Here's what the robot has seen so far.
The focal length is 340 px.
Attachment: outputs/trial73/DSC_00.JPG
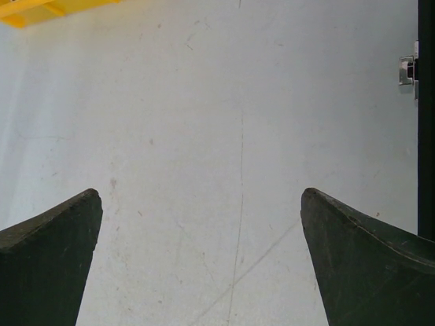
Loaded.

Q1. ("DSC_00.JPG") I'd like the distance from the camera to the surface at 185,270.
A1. 31.7 centimeters

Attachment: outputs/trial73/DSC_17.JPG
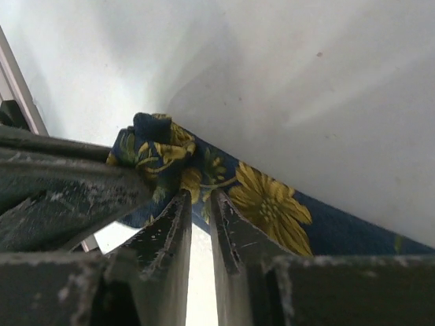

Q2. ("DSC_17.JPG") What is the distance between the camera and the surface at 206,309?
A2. 19.4 centimeters

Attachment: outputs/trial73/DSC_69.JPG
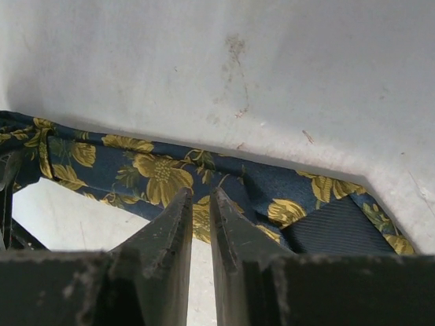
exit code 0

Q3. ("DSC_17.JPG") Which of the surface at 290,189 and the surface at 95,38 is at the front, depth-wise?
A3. the surface at 290,189

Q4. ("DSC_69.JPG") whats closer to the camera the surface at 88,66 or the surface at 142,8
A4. the surface at 142,8

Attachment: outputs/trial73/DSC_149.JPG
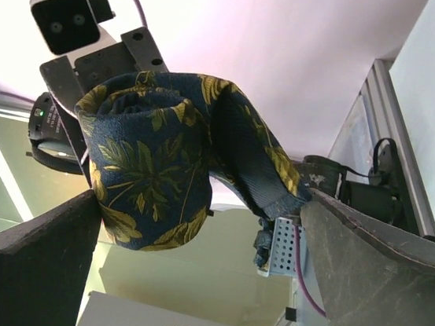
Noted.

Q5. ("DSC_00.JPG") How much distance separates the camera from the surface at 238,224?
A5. 29.4 centimeters

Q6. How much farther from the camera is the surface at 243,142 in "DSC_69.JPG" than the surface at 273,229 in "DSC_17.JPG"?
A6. 5.1 centimeters

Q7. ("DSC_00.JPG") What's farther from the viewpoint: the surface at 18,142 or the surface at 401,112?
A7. the surface at 18,142

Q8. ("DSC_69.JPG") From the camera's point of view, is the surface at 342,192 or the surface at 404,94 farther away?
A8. the surface at 342,192

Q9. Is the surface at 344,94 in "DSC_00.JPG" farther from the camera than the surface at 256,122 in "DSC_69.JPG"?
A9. yes

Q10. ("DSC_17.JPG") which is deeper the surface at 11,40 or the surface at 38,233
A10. the surface at 11,40

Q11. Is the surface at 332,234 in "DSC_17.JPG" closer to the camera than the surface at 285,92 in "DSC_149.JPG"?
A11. yes

